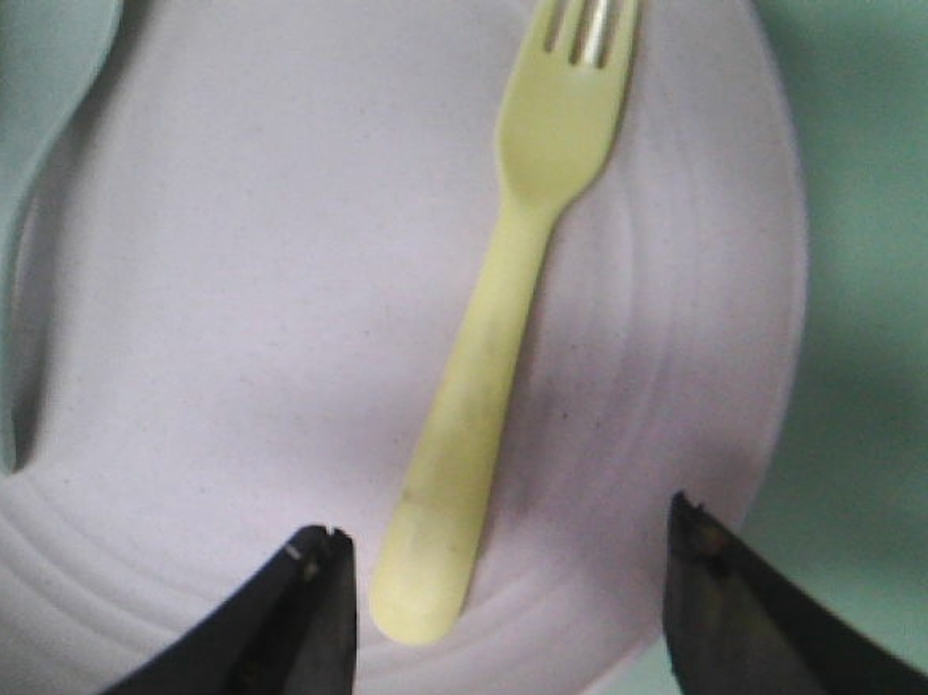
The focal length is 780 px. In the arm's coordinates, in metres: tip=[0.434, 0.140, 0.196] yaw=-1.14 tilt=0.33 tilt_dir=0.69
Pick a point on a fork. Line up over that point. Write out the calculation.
Fork: at (564, 96)
Where the gripper would land: (534, 484)
Gap right in the picture ≈ 0.009 m
Gap up in the picture ≈ 0.088 m
Picture right, in the arm's axes = (cos(yaw), sin(yaw)) = (cos(-1.14), sin(-1.14)) = (0.418, -0.909)
Picture up, in the arm's axes = (-sin(yaw), cos(yaw)) = (0.909, 0.418)
Move = gap right · picture right + gap up · picture up = 0.009 · (0.418, -0.909) + 0.088 · (0.909, 0.418) = (0.084, 0.029) m
Target = tip + move = (0.434, 0.140) + (0.084, 0.029) = (0.518, 0.169) m
Length of the move = √(0.084² + 0.029²) = 0.089 m
Already lined up (within 0.02 m)? 0.089 ≥ 0.02, so no
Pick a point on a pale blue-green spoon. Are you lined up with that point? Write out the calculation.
Pale blue-green spoon: at (51, 43)
Where the gripper would land: (534, 484)
Gap right in the picture ≈ -0.108 m
Gap up in the picture ≈ 0.106 m
Picture right, in the arm's axes = (cos(yaw), sin(yaw)) = (cos(-1.14), sin(-1.14)) = (0.418, -0.909)
Picture up, in the arm's axes = (-sin(yaw), cos(yaw)) = (0.909, 0.418)
Move = gap right · picture right + gap up · picture up = -0.108 · (0.418, -0.909) + 0.106 · (0.909, 0.418) = (0.051, 0.142) m
Target = tip + move = (0.434, 0.140) + (0.051, 0.142) = (0.485, 0.282) m
Length of the move = √(0.051² + 0.142²) = 0.151 m
Lined up (within 0.02 m)? 0.151 ≥ 0.02, so no
